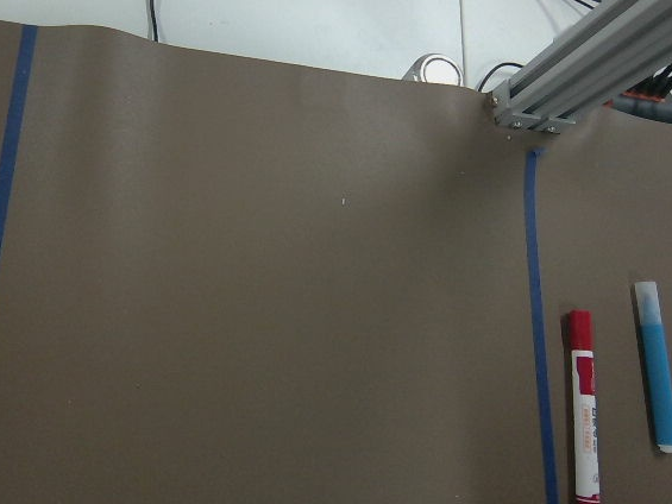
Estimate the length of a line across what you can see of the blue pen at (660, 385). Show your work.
Real size ~ 13.2 cm
Opposite edges: (646, 282), (669, 452)
Size in the image = sqrt((669 - 646)**2 + (452 - 282)**2) = 172 px
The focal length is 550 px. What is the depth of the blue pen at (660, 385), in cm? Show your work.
Distance = focal length * real size / size in the image = 550 * 13.2 / 172 = 42.2 cm
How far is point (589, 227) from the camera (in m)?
0.467
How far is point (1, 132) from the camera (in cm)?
37.7
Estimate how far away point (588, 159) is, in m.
0.481
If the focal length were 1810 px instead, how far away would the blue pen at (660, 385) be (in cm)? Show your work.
Distance = focal length * real size / size in the image = 1810 * 13.2 / 172 = 138.9 cm
